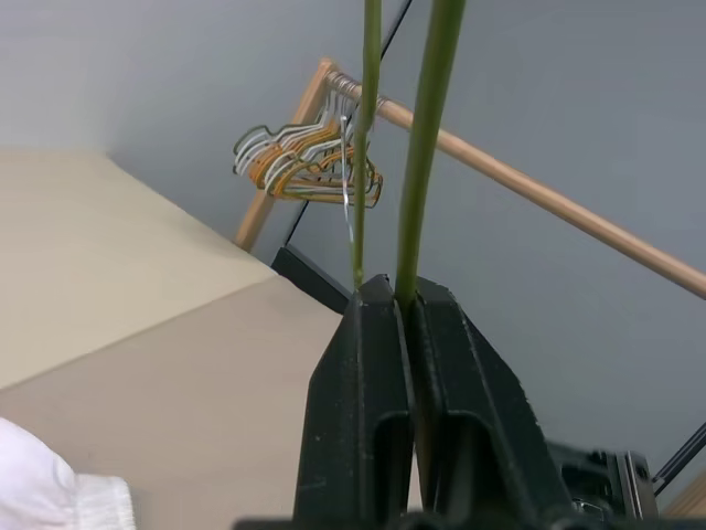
* **point (36, 443) distance to camera (centimetres):** 24.3
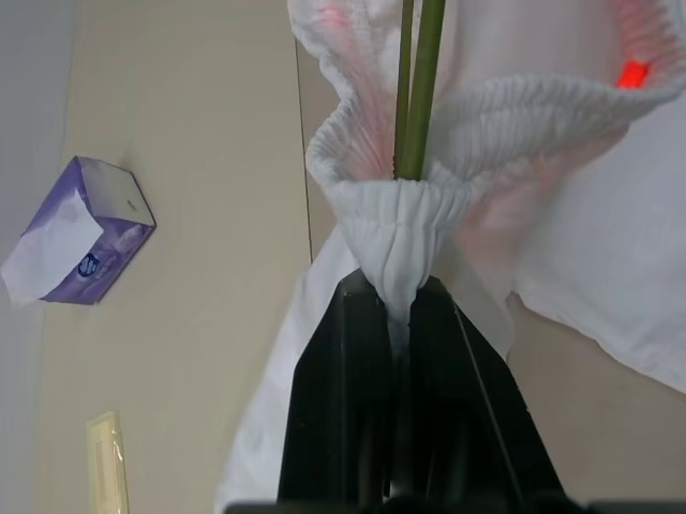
* **point (250, 330) distance to camera (centimetres):** 31.2
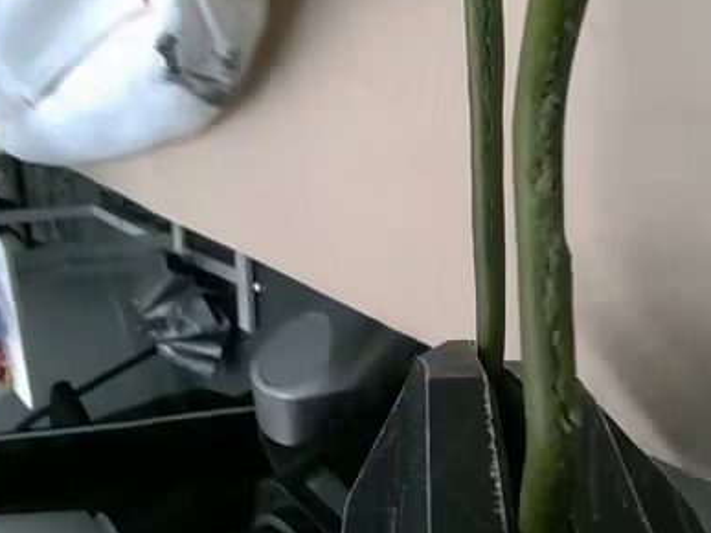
* **point (129, 175) distance to camera (centimetres):** 24.2
